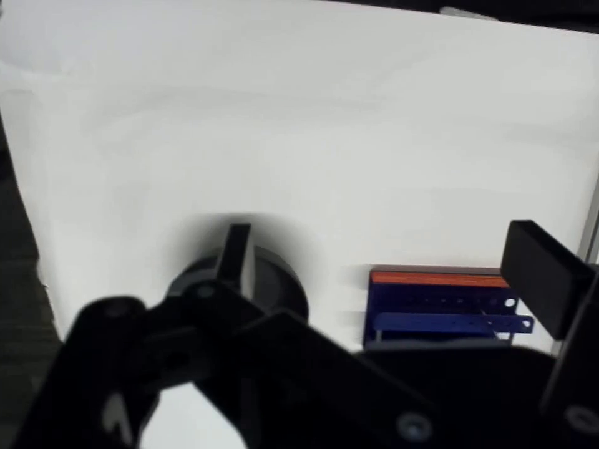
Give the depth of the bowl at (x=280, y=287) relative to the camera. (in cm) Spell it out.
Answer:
fifty-five centimetres
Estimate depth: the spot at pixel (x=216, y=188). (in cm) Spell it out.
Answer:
fifty-seven centimetres
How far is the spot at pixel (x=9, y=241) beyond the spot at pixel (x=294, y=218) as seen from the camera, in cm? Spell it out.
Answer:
one hundred thirteen centimetres
